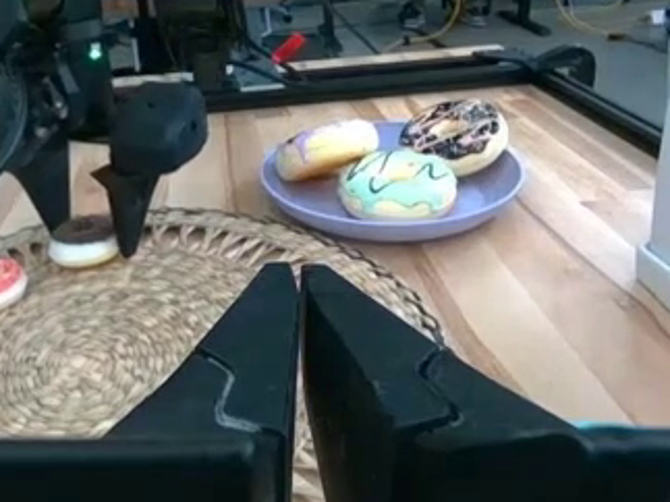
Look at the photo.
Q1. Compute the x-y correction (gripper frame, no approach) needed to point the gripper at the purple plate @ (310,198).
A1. Right: 37 millimeters; down: 131 millimeters.

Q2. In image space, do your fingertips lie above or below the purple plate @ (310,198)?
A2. Below.

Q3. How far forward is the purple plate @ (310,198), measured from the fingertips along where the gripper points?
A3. Approx. 385 millimeters.

